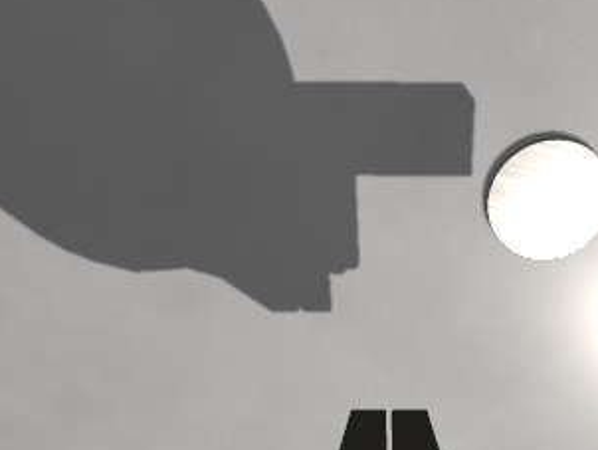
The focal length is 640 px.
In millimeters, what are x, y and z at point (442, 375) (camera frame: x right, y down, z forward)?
(35, 36, 148)

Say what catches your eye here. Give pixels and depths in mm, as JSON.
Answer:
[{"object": "coin", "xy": [549, 199], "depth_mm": 128}]

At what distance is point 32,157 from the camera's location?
0.14 meters

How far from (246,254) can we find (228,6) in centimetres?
4.9

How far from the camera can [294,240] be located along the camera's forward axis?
14.2cm

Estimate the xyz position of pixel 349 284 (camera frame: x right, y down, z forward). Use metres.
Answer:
(0.012, 0.014, 0.143)

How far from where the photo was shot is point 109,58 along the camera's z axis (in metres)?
0.13

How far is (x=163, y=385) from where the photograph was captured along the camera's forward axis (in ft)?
0.52

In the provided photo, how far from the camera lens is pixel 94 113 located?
0.14 metres

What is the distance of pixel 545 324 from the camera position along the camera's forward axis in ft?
0.46

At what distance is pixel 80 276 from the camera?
0.499ft

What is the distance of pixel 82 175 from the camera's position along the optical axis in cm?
14.3
